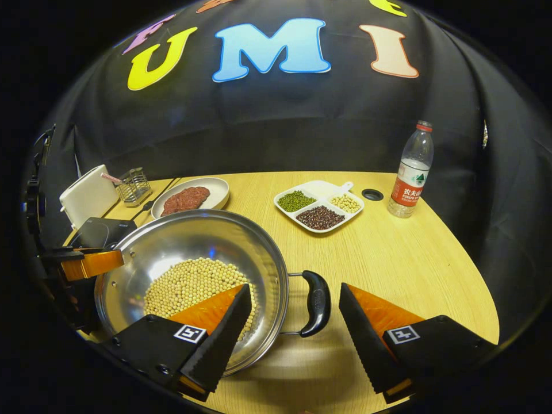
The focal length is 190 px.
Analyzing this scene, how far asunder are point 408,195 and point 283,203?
10.51 inches

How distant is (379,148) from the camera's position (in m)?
0.506

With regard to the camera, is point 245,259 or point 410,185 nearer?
point 245,259

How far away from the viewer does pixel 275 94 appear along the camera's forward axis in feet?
1.491

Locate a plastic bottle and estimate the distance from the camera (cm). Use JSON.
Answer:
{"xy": [411, 172], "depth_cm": 27.6}

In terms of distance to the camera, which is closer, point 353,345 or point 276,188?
point 353,345

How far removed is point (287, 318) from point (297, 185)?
0.380m

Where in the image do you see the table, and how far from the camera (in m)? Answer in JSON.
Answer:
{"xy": [417, 270], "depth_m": 0.216}

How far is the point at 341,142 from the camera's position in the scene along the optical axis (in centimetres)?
51.8

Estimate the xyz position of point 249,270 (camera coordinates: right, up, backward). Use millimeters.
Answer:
(-38, -98, -236)

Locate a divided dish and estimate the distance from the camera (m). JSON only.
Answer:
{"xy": [319, 210], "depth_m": 0.369}

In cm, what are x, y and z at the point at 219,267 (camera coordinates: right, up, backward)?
(-8.8, -10.1, -25.6)

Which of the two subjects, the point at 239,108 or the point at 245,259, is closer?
the point at 245,259

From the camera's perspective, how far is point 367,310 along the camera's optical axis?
91mm

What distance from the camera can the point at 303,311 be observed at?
7.86 inches

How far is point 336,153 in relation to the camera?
0.542m

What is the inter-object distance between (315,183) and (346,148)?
7.79 inches

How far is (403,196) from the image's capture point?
0.308m

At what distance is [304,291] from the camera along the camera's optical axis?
0.227 metres

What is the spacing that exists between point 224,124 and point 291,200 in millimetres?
363
